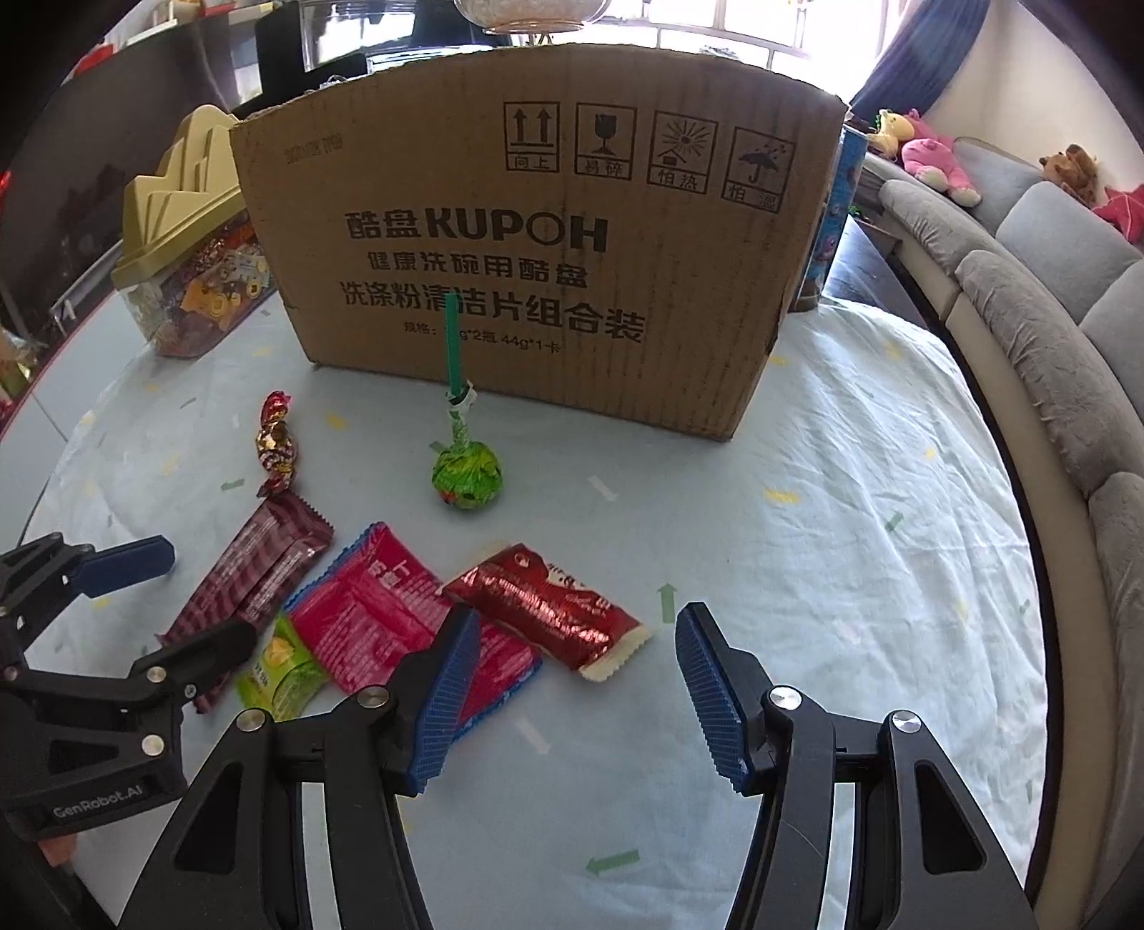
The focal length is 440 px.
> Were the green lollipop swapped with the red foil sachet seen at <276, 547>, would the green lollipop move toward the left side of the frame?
yes
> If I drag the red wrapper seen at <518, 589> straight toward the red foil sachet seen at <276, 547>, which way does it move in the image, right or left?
left
